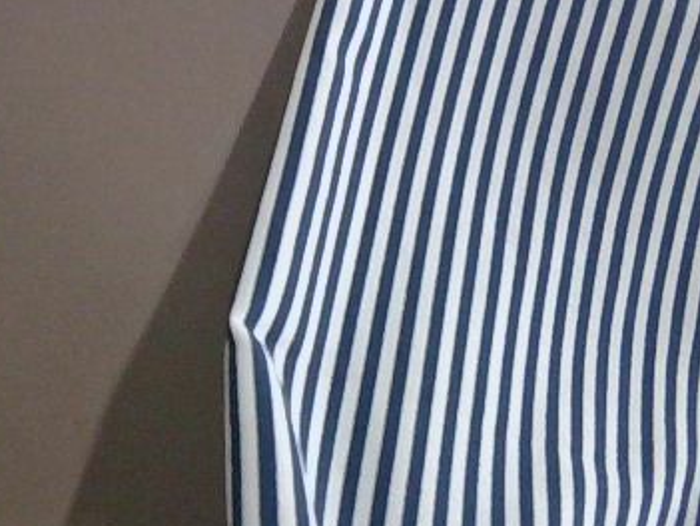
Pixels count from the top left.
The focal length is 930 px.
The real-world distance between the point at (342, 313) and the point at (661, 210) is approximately 87 mm.
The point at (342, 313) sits 214 mm from the camera.
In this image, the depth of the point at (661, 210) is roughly 240 mm.
